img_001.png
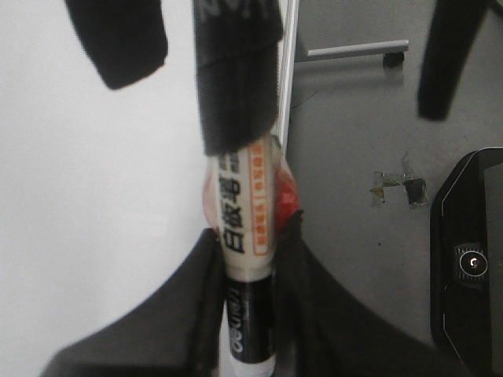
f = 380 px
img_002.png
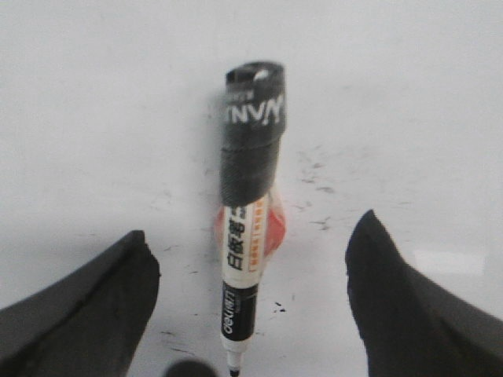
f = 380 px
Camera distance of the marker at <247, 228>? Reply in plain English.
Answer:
The depth is 14cm.
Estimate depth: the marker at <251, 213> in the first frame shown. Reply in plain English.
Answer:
Close to 10cm.
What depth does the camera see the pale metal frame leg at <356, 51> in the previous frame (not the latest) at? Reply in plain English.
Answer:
It's 122cm away.
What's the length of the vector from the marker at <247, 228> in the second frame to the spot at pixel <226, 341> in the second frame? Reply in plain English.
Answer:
Around 6cm.
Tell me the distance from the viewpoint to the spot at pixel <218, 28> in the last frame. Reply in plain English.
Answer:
I'd estimate 13cm.
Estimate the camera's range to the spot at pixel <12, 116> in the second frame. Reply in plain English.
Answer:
About 16cm from the camera.
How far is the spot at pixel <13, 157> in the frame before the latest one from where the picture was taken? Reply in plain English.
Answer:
28cm from the camera.
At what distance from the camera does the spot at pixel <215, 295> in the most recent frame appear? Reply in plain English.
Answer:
I'd say 19cm.
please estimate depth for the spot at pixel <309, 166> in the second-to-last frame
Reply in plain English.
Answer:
Its depth is about 122cm.
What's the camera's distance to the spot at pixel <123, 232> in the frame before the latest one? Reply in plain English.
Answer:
Somewhere near 31cm.
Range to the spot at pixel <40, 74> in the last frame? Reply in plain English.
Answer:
15cm, roughly.
